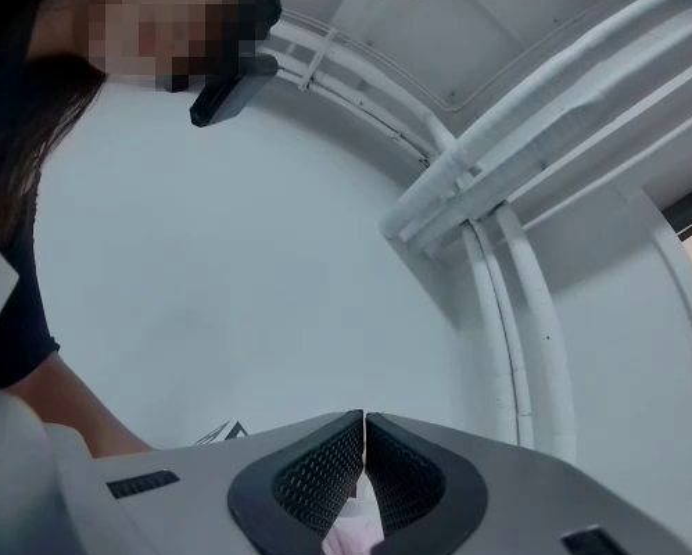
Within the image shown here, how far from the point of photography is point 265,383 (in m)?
0.533

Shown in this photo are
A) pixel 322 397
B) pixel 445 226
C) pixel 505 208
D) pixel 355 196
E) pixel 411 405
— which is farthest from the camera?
pixel 355 196

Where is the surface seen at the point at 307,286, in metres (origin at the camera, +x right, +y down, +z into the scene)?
(-0.139, 0.031, 0.746)

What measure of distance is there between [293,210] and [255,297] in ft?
1.409

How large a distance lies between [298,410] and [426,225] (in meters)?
1.030

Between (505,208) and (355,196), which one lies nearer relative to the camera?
(505,208)

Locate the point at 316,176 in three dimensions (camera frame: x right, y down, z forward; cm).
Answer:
(-15.6, -52.9, 106.5)

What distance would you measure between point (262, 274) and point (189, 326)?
0.280m

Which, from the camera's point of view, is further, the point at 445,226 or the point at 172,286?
the point at 445,226

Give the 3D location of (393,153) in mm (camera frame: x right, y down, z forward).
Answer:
(401, -1126, 1744)

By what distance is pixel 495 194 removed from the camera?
0.771 m

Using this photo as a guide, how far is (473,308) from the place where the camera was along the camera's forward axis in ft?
3.361

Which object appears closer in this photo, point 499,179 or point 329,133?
point 499,179

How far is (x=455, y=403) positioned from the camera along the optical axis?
2.670ft

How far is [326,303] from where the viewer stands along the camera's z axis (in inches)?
29.63

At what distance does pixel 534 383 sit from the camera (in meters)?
0.569

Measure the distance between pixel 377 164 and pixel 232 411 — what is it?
5.477ft

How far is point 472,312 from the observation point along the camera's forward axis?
3.359 ft

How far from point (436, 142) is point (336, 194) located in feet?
1.915

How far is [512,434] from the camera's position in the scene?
450 millimetres

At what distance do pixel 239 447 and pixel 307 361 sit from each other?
603mm

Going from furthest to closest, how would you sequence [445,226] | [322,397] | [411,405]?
[445,226] > [411,405] > [322,397]

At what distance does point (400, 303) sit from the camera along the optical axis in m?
0.930
